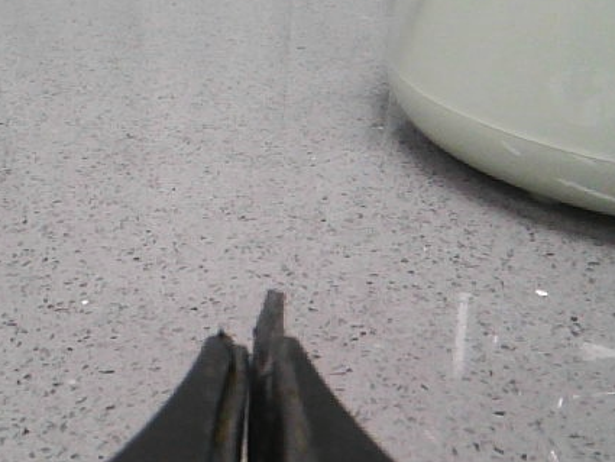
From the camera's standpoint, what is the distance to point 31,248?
26.0 centimetres

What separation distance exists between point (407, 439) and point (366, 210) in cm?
12.8

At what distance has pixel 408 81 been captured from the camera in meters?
0.332

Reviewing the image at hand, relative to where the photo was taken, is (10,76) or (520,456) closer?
(520,456)

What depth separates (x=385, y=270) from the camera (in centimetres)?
26.5

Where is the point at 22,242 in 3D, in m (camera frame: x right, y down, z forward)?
(-0.107, 0.004, 0.262)

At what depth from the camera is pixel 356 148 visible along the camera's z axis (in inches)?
14.24

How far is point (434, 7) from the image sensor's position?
1.015 ft

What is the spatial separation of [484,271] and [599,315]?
1.61 inches

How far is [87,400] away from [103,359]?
0.055 feet

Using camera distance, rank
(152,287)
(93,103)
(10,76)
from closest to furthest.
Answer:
(152,287)
(93,103)
(10,76)

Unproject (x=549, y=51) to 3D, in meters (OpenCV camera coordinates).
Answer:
(0.089, -0.066, 0.270)

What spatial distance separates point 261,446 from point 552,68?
0.211m

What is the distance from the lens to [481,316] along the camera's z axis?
244 mm

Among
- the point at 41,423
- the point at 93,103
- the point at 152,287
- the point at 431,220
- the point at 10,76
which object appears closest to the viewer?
the point at 41,423

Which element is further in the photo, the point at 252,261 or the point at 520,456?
the point at 252,261

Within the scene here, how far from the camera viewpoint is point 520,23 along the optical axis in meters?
0.274

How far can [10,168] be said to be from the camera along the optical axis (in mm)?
315

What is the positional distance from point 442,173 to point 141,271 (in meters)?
0.159

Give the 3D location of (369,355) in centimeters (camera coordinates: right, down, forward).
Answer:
(1.9, 3.8, 22.2)

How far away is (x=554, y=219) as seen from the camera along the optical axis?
12.11 inches

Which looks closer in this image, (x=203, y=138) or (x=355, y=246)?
(x=355, y=246)

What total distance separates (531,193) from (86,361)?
211 millimetres
